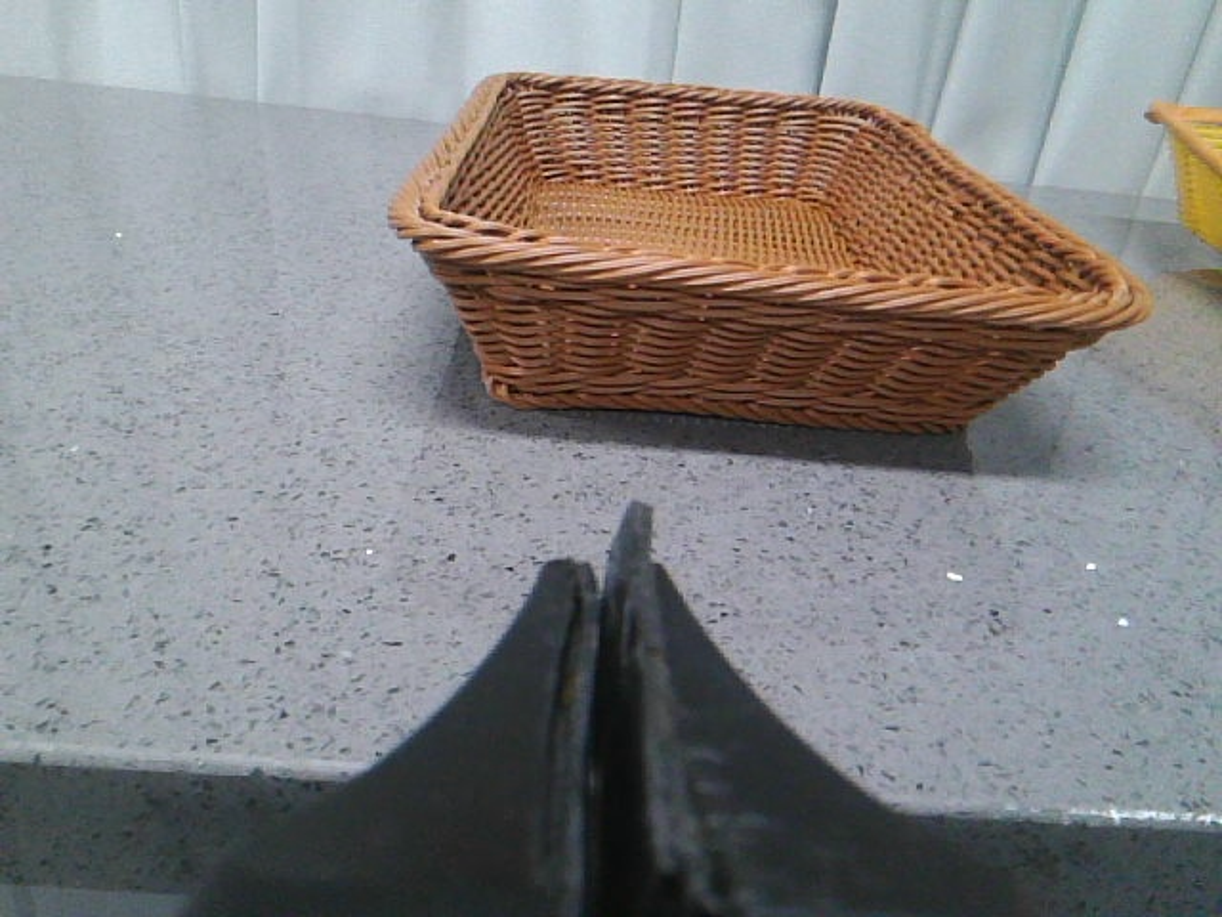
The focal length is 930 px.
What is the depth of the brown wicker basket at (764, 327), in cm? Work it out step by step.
Actual size ≈ 23.3 cm
Opposite edges: (398, 233), (1137, 277)
Size in pixels = √((1137 - 398)² + (277 - 233)²) = 740 px
Depth = focal length · actual size / size in pixels = 930 · 23.3 / 740 = 29.3 cm
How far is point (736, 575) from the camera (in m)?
0.250
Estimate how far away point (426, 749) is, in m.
0.073
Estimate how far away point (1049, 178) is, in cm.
76.9
